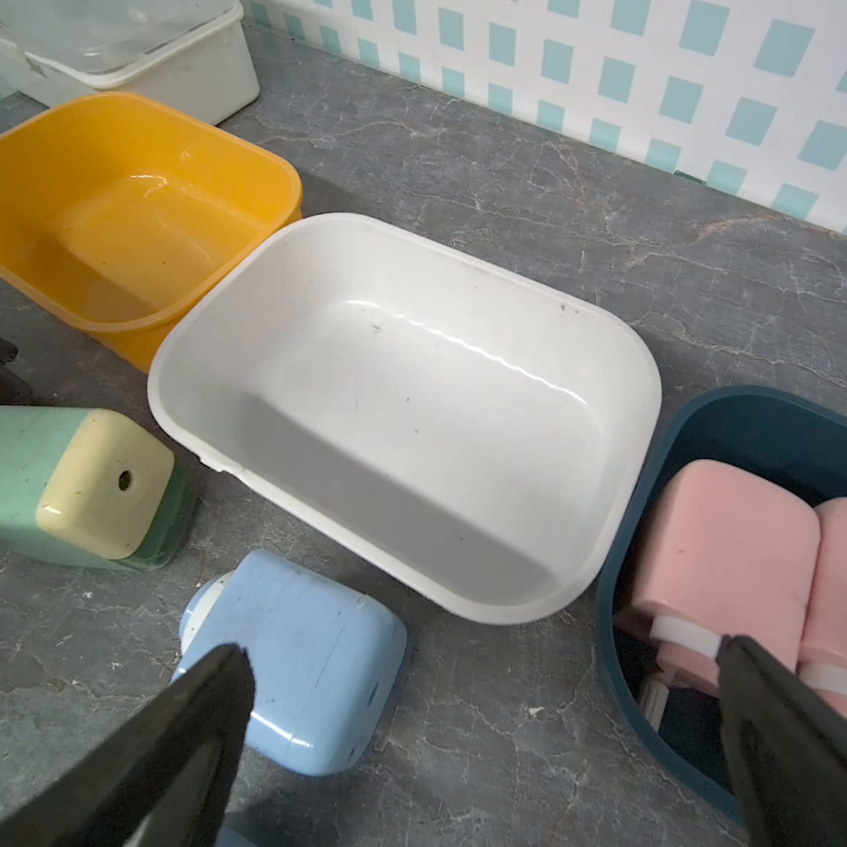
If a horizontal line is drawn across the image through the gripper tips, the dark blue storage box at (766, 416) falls above it.
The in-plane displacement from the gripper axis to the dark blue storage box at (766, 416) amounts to 0.14 meters right and 0.02 meters down.
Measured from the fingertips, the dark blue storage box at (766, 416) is 0.21 meters away.
